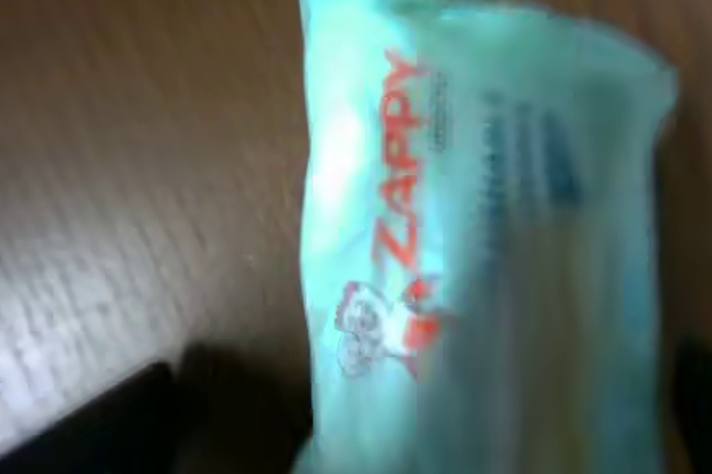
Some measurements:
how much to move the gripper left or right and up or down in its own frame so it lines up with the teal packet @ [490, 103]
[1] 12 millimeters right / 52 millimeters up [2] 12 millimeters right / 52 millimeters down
1
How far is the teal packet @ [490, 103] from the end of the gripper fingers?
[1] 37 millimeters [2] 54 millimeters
2
